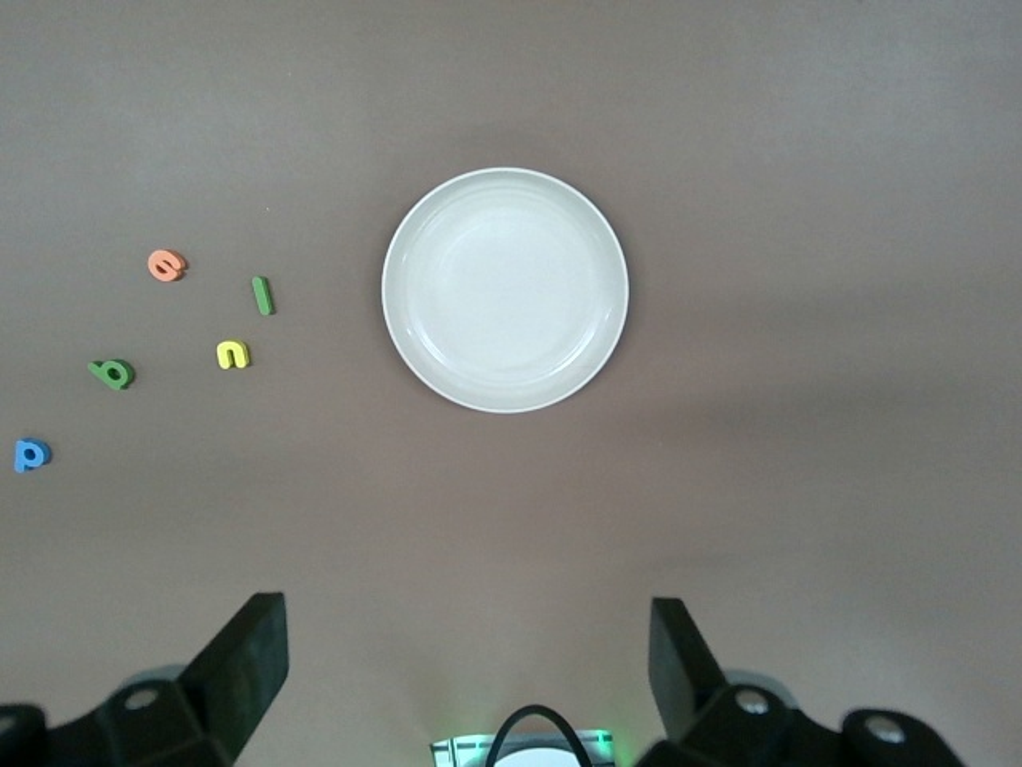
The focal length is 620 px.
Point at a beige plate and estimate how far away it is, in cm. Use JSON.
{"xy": [505, 291], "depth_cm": 51.8}
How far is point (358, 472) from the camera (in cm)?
57.4
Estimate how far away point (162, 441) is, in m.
0.57
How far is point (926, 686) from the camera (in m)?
0.65
